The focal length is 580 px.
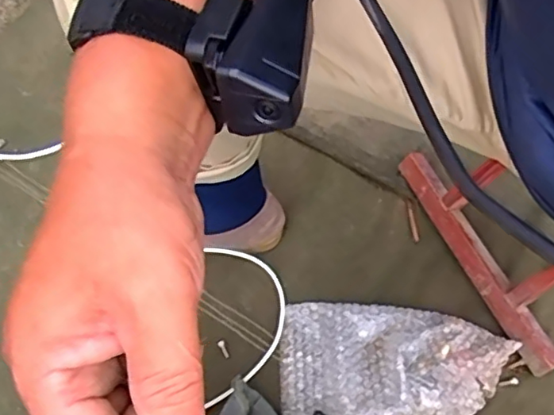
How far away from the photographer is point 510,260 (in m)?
0.73

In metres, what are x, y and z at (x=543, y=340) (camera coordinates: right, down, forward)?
(0.306, 0.152, 0.661)

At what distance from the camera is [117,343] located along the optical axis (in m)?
0.20

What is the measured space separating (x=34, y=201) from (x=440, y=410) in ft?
1.95

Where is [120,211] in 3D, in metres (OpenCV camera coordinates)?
(-0.052, 0.001, 0.193)

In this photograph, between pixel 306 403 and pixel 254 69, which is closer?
pixel 254 69

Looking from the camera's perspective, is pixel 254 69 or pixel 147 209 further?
pixel 254 69

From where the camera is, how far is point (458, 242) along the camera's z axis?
2.364 feet

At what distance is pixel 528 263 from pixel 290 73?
1.990 ft

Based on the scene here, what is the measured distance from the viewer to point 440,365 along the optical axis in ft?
2.11

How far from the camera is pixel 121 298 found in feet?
0.61

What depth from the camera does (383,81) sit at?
38.0cm

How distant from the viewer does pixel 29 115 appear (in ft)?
2.96

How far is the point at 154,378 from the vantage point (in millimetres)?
189

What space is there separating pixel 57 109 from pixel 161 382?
31.49 inches

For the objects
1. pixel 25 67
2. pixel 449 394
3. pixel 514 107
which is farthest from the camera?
pixel 25 67

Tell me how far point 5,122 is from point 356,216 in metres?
0.56

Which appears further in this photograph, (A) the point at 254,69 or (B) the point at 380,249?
(B) the point at 380,249

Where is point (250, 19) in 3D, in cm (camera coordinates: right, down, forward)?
(-1.0, -7.3, 23.0)

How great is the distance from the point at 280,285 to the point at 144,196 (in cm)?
54.2

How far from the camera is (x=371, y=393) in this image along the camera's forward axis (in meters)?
0.66

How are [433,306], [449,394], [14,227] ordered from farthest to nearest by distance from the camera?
[14,227] → [433,306] → [449,394]

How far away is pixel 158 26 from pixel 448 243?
57.1 cm
